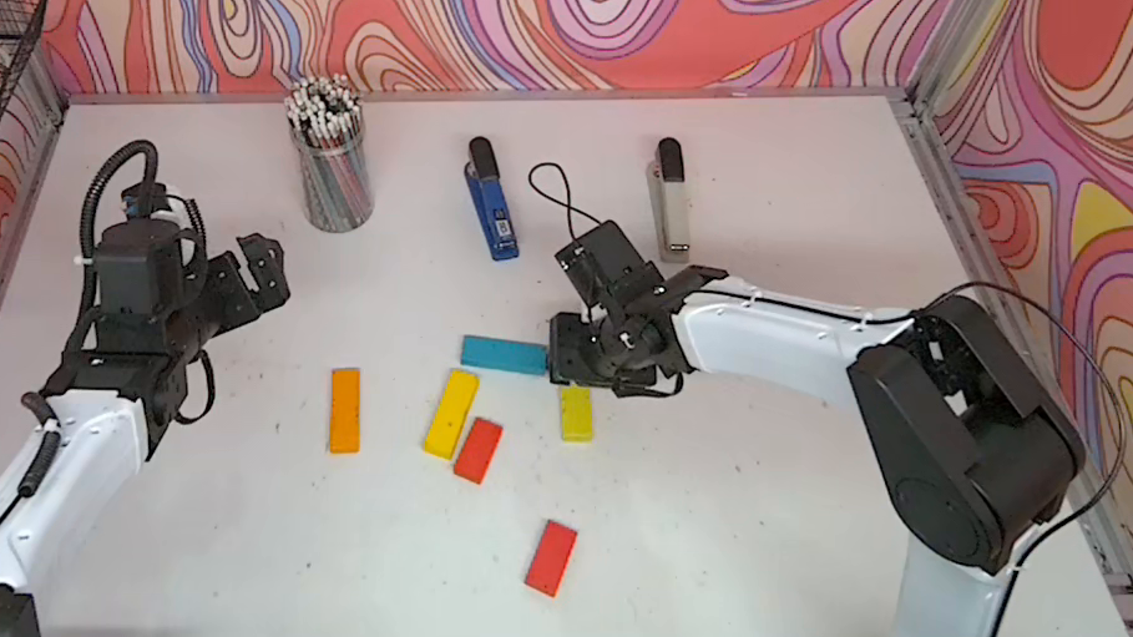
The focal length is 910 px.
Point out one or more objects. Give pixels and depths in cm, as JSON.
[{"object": "metal mesh pencil cup", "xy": [327, 115], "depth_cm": 95.6}, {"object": "beige stapler", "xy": [671, 197], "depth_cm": 107.8}, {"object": "red wooden block", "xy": [545, 572], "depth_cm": 83.8}, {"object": "blue stapler", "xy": [484, 170], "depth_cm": 109.1}]
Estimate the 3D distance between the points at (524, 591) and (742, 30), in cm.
74.8
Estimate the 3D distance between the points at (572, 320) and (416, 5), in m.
0.49
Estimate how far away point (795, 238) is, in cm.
108.7
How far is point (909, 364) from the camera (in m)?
0.52
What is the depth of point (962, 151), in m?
1.21
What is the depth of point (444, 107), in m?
1.27
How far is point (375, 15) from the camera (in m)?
1.17
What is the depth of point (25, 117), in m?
1.22
